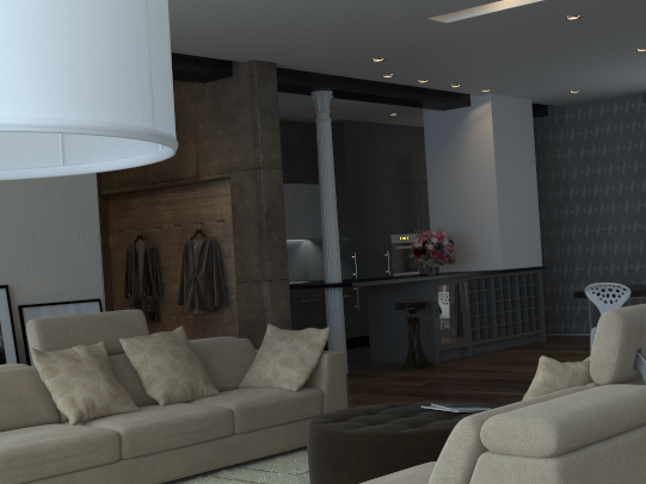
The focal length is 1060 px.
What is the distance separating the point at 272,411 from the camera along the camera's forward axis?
6.24 m

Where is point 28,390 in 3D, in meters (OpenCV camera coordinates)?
(-1.58, 0.80, 5.70)

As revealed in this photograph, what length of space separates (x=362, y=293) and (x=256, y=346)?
4538 millimetres

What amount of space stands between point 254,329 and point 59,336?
11.9ft

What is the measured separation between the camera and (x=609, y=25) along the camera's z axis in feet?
29.0

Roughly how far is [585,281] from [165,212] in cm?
589

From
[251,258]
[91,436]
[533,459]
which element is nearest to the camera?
[533,459]

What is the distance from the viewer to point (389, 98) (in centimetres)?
1153

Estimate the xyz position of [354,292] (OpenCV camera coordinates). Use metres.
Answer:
(0.41, 0.66, 13.81)

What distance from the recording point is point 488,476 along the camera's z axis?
10.0 ft

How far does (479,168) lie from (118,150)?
1086cm

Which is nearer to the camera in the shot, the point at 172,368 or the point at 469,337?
the point at 172,368

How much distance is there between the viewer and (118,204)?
1096cm

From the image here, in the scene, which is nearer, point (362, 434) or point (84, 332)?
point (362, 434)

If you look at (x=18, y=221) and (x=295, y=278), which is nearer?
(x=18, y=221)

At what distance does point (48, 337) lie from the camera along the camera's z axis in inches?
235

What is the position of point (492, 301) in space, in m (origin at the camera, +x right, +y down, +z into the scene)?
(1.96, 0.68, 12.23)

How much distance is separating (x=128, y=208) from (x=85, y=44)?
9.64 metres

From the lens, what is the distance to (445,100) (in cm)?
1215

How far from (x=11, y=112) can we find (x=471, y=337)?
425 inches

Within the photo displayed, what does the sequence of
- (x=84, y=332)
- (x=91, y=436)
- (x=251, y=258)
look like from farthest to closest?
(x=251, y=258), (x=84, y=332), (x=91, y=436)

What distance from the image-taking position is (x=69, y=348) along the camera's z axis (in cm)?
598

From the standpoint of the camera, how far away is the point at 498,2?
8063 millimetres
